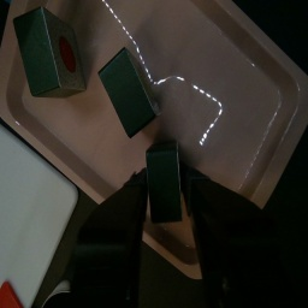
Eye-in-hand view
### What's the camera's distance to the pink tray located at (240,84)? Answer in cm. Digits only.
14.3

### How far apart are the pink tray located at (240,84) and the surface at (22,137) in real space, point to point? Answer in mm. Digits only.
182

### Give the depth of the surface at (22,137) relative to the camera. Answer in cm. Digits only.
15.9

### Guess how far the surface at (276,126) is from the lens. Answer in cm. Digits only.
14.4

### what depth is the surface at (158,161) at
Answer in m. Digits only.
0.115

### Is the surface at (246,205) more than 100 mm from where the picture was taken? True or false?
False.

